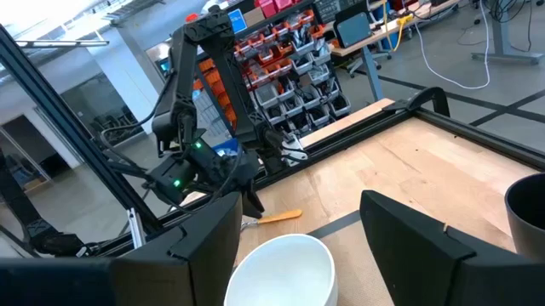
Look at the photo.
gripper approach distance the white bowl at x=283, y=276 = 22.5 cm.
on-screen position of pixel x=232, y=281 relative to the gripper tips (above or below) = Below.
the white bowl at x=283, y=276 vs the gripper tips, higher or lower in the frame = Lower.
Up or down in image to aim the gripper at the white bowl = Down.
